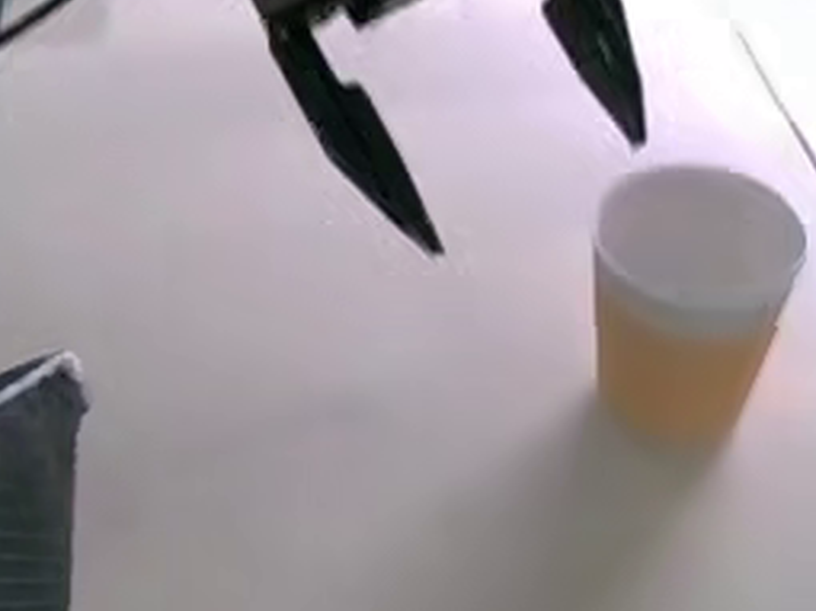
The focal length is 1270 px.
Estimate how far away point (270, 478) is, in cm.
44.0
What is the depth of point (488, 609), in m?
0.403
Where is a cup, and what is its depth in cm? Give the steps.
Position in the image: (696, 244)
Opposite edges: (628, 422), (726, 171)
Size in pixels = sqrt((726 - 628)^2 + (422 - 171)^2) = 269 px
Physical size: about 9.8 cm
Depth = focal length * physical size / size in pixels = 1270 * 9.8 / 269 = 46.3 cm
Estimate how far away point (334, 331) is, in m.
0.497
